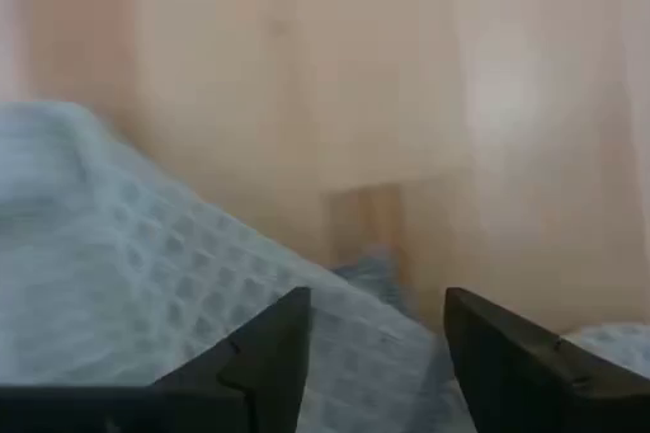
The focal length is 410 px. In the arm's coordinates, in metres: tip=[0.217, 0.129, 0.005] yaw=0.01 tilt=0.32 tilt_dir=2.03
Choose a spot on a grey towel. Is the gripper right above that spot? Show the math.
Grey towel: at (351, 319)
Spot straight below the gripper: (379, 301)
Gap right in the image ≈ -0.007 m
Gap up in the image ≈ -0.005 m
Image right, in the arm's axes = (cos(yaw), sin(yaw)) = (cos(0.01), sin(0.01)) = (1.000, 0.010)
Image up, in the arm's axes = (-sin(yaw), cos(yaw)) = (-0.010, 1.000)
Move = gap right × image right + gap up × image up = -0.007 × (1.000, 0.010) + (-0.005) × (-0.010, 1.000) = (-0.007, -0.005) m
Target = tip + move = (0.217, 0.129) + (-0.007, -0.005) = (0.210, 0.124) m
Length of the move = √((-0.007)² + (-0.005)²) = 0.009 m
Lined up (within 0.02 m)? 0.009 < 0.02, so yes
